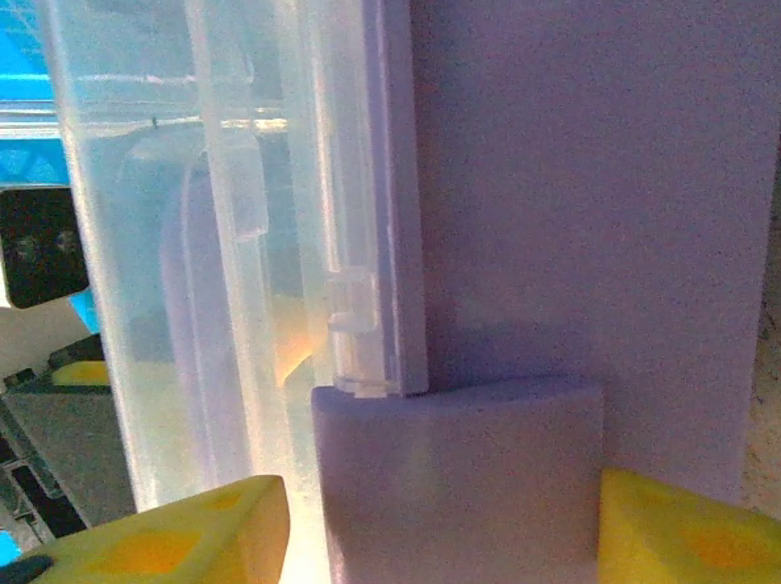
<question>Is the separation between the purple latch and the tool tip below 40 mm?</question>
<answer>Yes.</answer>
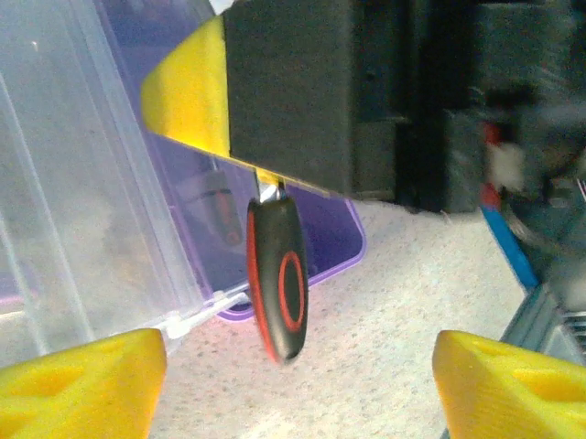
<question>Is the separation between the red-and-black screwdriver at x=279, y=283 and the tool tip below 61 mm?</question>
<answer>Yes.</answer>
